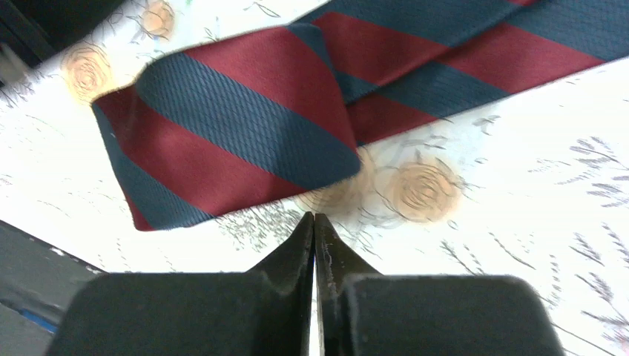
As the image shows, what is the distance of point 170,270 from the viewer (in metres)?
0.186

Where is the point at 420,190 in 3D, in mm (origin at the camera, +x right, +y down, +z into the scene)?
(45, 4, 140)

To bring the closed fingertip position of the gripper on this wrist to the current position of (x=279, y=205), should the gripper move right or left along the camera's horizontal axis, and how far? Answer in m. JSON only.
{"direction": "left", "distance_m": 0.018}

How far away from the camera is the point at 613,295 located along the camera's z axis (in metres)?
0.127

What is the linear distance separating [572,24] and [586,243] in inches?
3.28

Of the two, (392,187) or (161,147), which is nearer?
(161,147)

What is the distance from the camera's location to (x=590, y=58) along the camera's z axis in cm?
11.2

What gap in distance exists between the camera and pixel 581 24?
0.111m

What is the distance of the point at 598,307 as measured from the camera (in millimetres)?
129

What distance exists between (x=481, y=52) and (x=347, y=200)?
8.1 cm

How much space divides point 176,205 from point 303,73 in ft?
0.187

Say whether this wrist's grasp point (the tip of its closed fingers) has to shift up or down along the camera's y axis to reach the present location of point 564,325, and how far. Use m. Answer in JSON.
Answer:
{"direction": "down", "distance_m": 0.042}

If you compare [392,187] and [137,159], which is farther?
[392,187]

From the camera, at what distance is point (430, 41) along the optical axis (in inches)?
4.70

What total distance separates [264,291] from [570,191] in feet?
0.456

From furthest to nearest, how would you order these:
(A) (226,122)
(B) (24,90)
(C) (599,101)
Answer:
(B) (24,90), (C) (599,101), (A) (226,122)

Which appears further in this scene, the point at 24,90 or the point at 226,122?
the point at 24,90

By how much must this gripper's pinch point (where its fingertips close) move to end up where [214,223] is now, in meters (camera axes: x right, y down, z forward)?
(-0.055, 0.004, 0.023)

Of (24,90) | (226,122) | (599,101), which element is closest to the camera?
(226,122)

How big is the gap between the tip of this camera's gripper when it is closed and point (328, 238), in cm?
4.1

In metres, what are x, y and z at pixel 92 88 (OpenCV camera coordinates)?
(-0.127, -0.052, 0.179)

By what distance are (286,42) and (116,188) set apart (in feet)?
0.491

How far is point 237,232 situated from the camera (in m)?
0.170

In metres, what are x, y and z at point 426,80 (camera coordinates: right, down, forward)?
(0.044, -0.040, 0.127)

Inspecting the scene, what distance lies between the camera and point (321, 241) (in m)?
0.105

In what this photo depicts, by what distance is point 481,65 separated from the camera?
12.1 centimetres
